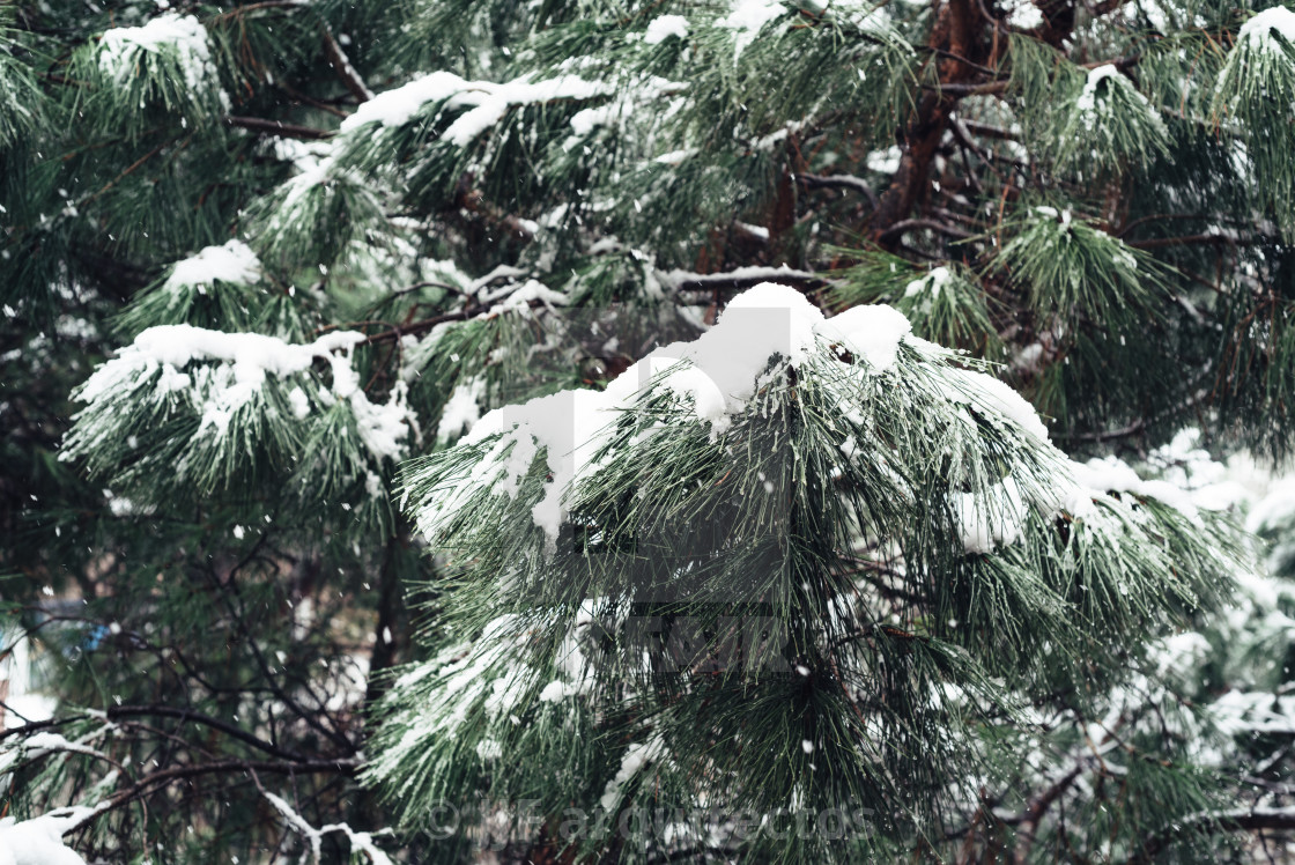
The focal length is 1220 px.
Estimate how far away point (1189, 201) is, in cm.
120.1
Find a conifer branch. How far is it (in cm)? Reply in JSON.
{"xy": [279, 128], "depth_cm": 138.5}
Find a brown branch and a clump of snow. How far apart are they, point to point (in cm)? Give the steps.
Brown branch: at (216, 768), depth ≈ 119.0 cm
Clump of snow: at (683, 376), depth ≈ 70.7 cm
Offset across the image ≈ 57.1 cm
Depth offset = 119.0 - 70.7 = 48.3 cm
Straight-line distance = √(offset across the image² + depth offset²) = √(57.1² + 48.3²) = 74.8 cm
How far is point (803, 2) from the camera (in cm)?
98.6
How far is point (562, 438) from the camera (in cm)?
73.9
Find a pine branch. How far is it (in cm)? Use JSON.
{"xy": [204, 722], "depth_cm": 124.2}
